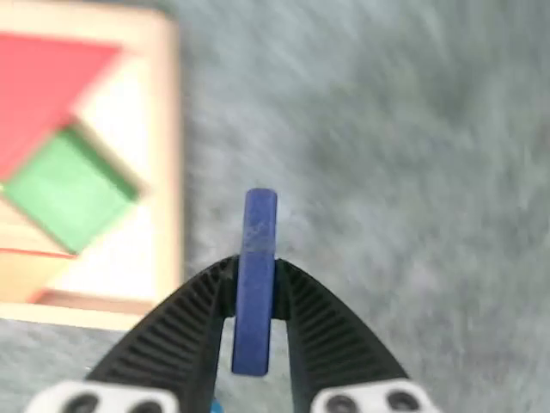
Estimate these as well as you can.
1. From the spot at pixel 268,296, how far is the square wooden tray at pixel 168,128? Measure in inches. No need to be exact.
Going straight from the spot at pixel 268,296 to the square wooden tray at pixel 168,128 covers 3 in.
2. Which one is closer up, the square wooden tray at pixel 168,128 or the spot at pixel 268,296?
Depth-wise, of the square wooden tray at pixel 168,128 and the spot at pixel 268,296, the nearer is the spot at pixel 268,296.
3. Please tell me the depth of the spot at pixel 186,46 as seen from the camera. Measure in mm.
In camera coordinates, the spot at pixel 186,46 has a depth of 130 mm.
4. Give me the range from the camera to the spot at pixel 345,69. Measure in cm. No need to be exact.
Measured from the camera, the spot at pixel 345,69 is 13 cm away.
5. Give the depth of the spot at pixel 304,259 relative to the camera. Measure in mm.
The spot at pixel 304,259 sits 162 mm from the camera.
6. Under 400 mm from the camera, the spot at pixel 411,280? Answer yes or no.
yes
